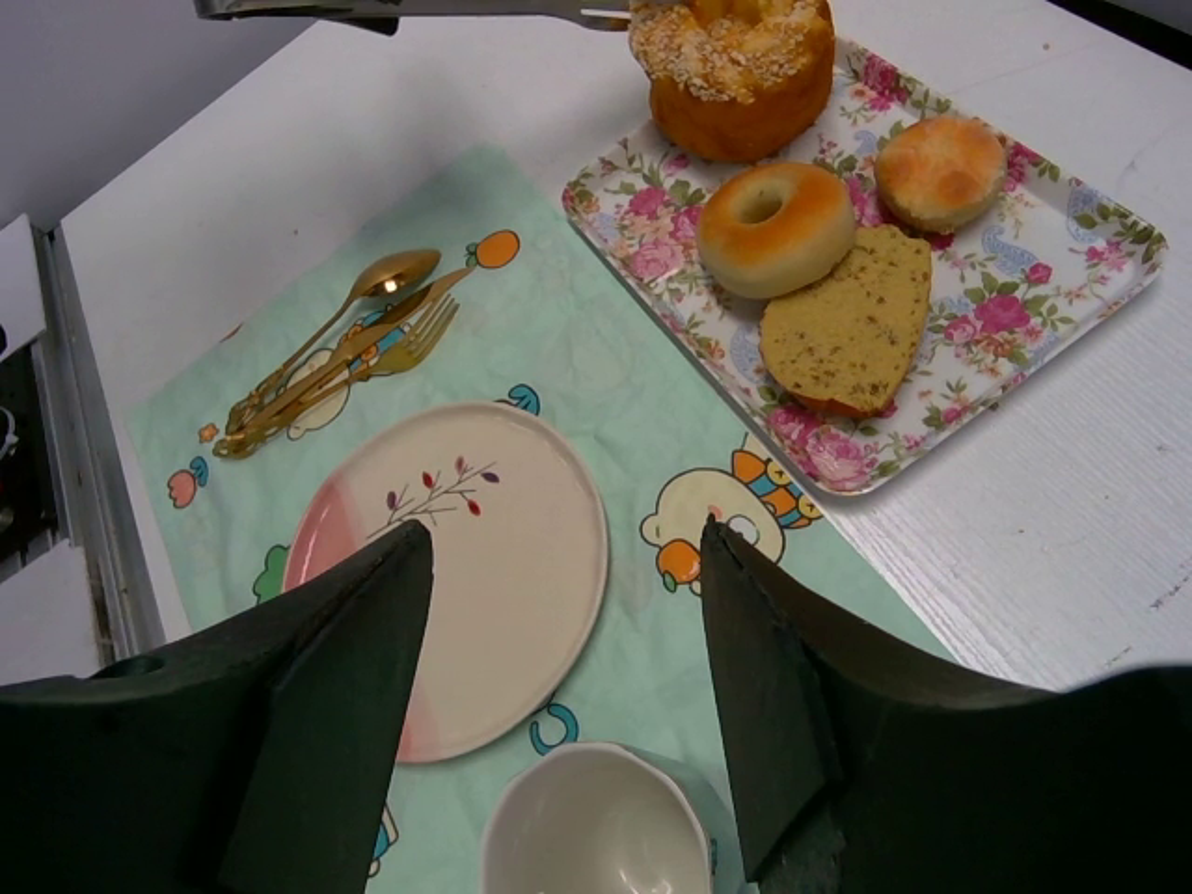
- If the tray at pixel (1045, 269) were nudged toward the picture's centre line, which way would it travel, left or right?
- left
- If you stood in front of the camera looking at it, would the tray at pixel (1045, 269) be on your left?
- yes
